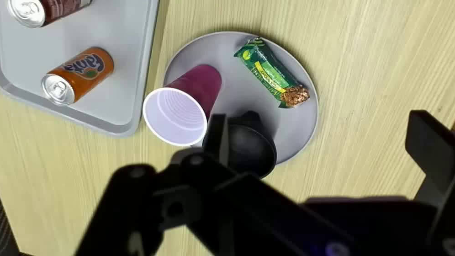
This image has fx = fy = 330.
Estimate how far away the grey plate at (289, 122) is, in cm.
52.7
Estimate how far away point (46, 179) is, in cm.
77.6
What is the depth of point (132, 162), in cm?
68.9
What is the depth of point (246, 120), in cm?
52.6
